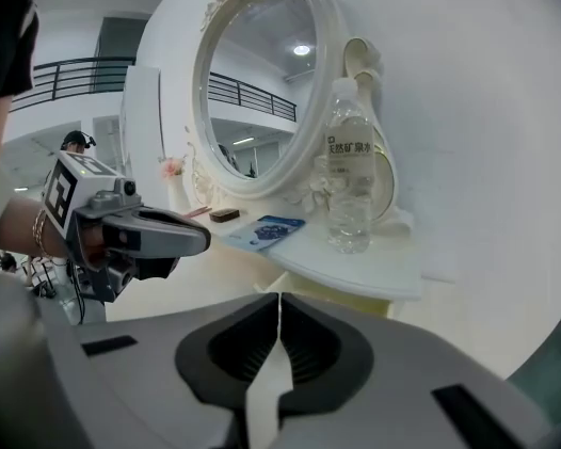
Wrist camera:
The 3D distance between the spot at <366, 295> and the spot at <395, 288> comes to 3 cm.
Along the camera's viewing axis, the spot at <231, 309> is 8 cm out.
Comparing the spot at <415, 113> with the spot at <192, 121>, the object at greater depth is the spot at <192, 121>.
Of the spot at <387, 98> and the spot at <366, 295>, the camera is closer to the spot at <366, 295>.
